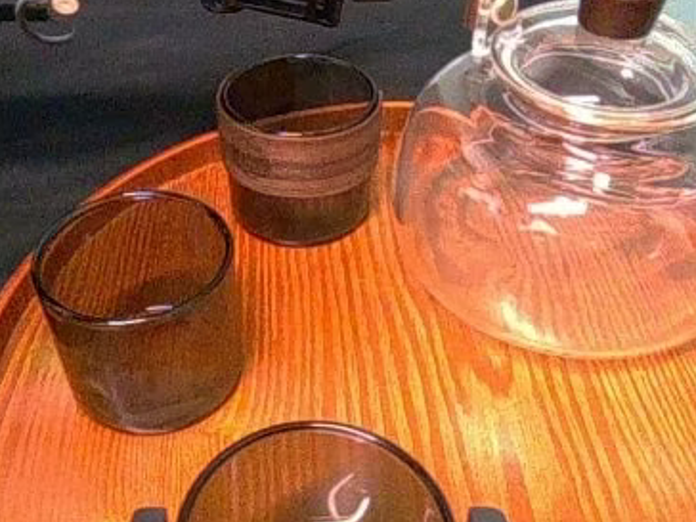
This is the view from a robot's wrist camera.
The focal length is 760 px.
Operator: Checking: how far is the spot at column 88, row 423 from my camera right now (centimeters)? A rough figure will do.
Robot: ~26 centimeters
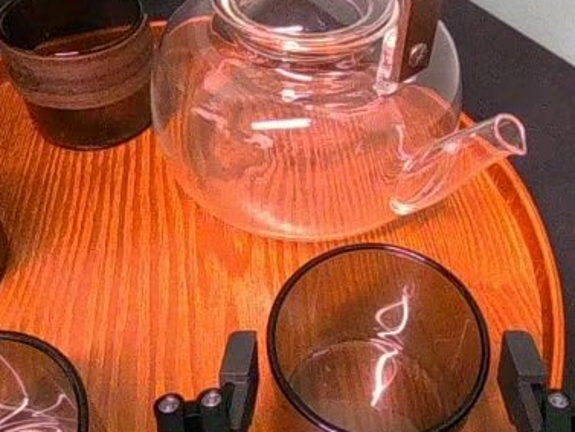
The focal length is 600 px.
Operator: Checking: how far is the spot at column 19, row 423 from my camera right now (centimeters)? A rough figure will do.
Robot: ~22 centimeters
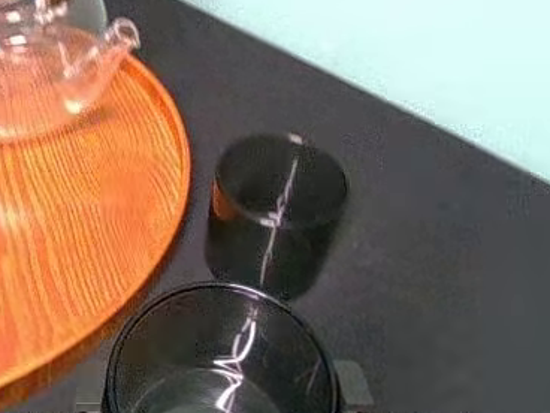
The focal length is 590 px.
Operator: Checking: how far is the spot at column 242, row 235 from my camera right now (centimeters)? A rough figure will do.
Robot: ~27 centimeters
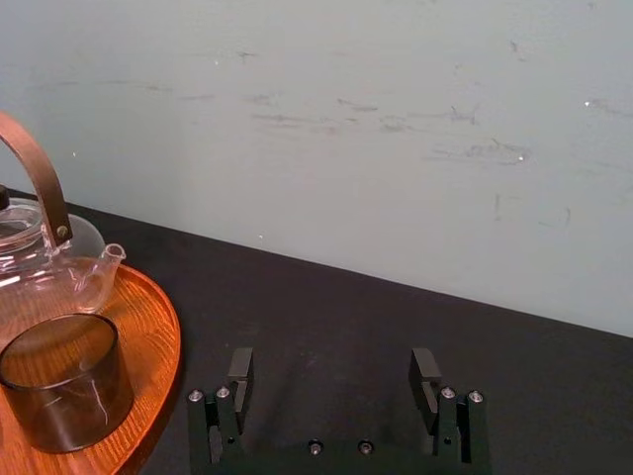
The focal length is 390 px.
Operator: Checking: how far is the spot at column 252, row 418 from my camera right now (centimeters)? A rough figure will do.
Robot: ~27 centimeters
